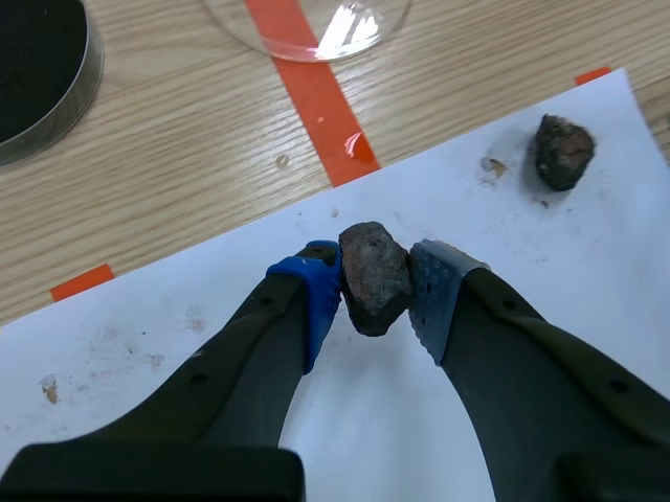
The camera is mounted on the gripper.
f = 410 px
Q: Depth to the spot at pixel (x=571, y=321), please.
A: 15.4 centimetres
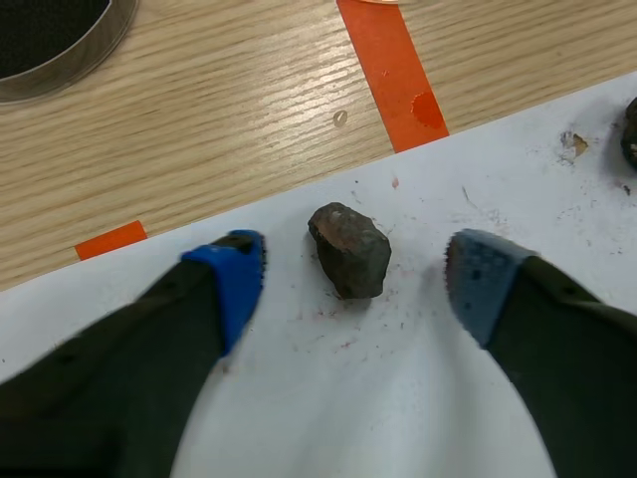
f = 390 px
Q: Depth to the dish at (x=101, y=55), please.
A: 12.0 centimetres
